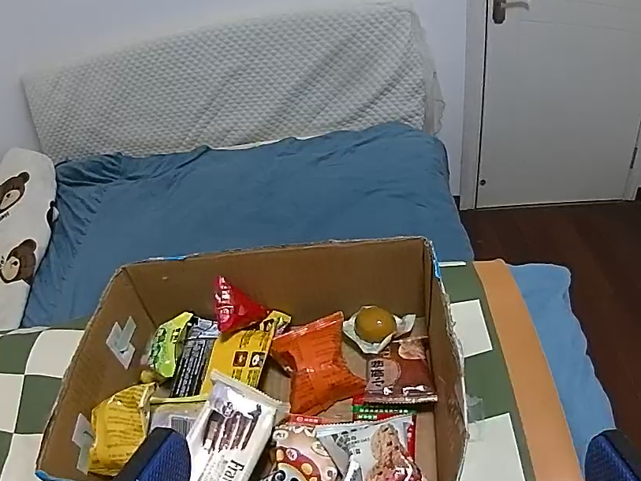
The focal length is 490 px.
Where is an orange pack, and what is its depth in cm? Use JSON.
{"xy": [315, 363], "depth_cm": 44.4}
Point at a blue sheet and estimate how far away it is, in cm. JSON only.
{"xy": [248, 201], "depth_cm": 136.9}
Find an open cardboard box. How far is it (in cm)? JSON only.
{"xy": [91, 359], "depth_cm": 40.7}
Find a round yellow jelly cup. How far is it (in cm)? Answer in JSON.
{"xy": [376, 323], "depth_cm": 48.9}
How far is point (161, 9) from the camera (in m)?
1.366
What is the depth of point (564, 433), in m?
0.401
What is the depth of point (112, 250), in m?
1.249
